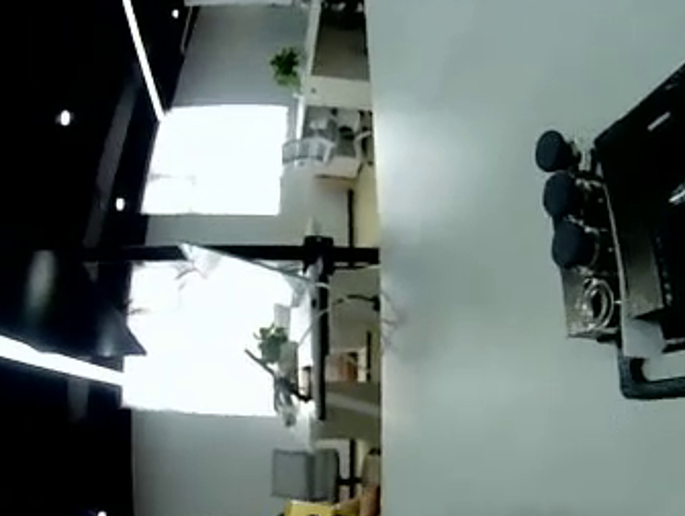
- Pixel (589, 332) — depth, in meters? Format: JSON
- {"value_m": 0.161}
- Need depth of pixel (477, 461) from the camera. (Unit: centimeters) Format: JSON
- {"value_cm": 32.3}
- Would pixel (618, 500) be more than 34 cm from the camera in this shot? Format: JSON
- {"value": false}
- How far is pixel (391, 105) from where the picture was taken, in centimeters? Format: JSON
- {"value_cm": 69.2}
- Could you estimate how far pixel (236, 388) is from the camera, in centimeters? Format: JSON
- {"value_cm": 367.7}
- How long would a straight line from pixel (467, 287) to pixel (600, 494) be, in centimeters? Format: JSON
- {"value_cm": 23.1}
